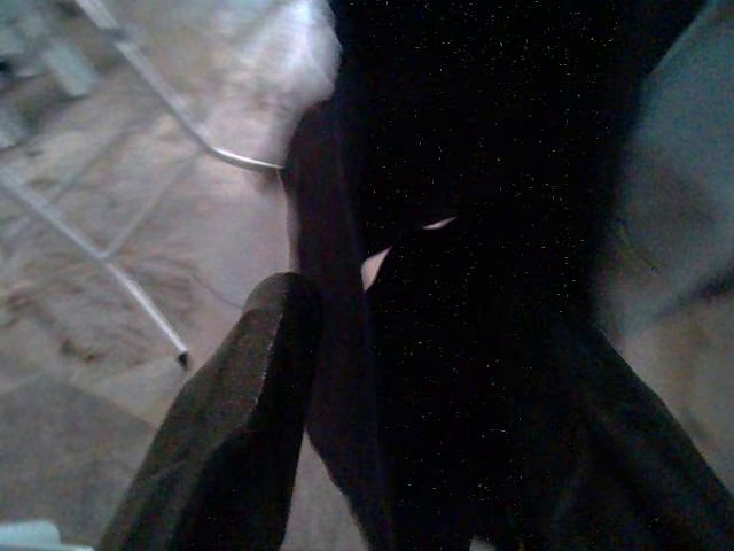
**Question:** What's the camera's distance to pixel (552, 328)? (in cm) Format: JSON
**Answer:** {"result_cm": 7.5}

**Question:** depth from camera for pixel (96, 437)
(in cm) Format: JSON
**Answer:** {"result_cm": 81.3}

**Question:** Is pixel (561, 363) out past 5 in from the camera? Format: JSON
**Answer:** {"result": false}

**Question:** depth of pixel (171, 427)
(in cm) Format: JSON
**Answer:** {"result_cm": 6.0}

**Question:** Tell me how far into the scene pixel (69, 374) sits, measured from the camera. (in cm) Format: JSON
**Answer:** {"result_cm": 87.1}

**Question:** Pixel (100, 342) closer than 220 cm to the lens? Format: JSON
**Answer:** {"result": true}

